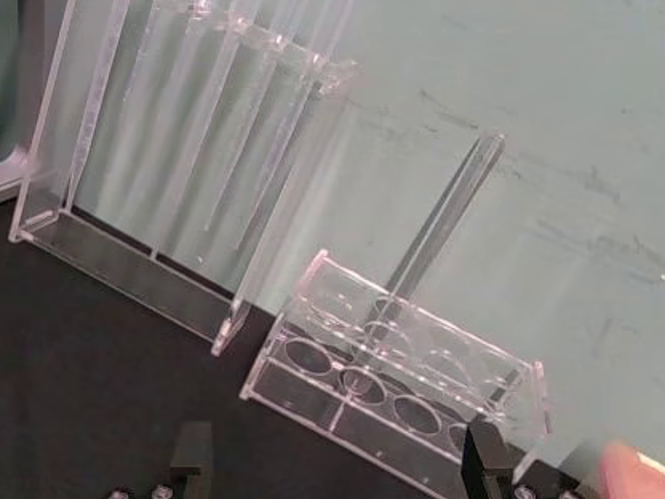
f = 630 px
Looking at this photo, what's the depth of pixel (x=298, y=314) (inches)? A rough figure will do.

17 in

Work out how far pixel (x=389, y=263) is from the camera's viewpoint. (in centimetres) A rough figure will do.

41 cm

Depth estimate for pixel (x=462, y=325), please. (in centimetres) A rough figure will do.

42 cm

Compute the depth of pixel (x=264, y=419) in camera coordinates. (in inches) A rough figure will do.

14 in

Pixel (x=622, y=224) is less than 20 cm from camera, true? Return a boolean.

False

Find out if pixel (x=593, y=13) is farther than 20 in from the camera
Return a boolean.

False

